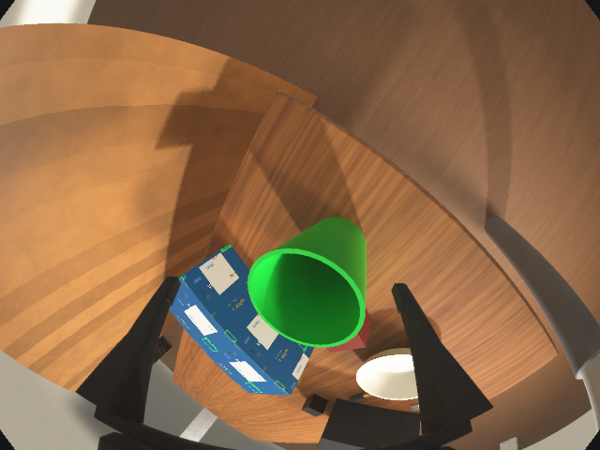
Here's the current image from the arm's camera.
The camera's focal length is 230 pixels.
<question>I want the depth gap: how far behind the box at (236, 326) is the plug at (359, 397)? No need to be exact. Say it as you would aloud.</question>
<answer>six centimetres</answer>
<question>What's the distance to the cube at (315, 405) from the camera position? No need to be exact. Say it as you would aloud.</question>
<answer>thirty-one centimetres</answer>
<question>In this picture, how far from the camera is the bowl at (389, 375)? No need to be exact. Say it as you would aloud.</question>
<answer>twenty-four centimetres</answer>
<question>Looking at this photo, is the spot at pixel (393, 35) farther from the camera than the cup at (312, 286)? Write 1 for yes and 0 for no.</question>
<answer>1</answer>
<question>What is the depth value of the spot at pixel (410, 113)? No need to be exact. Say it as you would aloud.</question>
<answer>sixty-six centimetres</answer>
